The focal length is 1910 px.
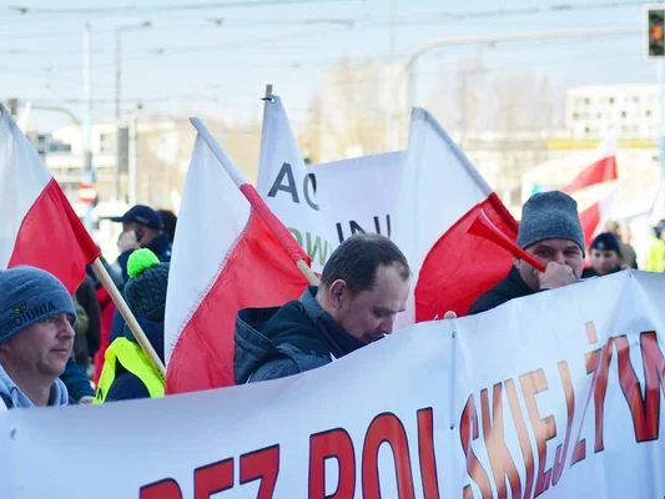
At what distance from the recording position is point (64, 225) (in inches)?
296

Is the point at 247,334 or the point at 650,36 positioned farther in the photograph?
the point at 650,36

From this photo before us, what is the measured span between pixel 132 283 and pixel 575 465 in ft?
7.29

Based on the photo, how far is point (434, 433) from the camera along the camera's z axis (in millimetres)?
5242

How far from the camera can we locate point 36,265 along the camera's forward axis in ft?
24.4

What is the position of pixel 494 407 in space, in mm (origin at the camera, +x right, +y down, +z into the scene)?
(483, 470, 5678)

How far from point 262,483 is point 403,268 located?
4.80 ft

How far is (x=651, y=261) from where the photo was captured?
82.5 ft

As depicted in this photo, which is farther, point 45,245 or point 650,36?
point 650,36

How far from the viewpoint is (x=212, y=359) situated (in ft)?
23.0

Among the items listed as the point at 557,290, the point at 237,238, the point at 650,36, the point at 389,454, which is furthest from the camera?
the point at 650,36

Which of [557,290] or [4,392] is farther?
[557,290]

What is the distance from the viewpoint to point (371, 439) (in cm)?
483

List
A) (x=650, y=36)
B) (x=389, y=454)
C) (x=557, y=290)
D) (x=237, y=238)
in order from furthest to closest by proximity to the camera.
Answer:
1. (x=650, y=36)
2. (x=237, y=238)
3. (x=557, y=290)
4. (x=389, y=454)

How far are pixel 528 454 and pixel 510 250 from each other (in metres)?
2.04

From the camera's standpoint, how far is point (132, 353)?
7.09 m

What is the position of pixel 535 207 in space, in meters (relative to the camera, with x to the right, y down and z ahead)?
(0.85, -0.17, 7.98)

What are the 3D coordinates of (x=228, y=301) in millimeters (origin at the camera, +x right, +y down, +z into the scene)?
(-403, 202, 7420)

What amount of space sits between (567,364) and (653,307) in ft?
2.76

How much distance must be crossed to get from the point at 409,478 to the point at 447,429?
340 millimetres

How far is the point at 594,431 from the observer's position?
6503 millimetres

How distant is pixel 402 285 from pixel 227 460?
1.56 m

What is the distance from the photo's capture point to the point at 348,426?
4733mm
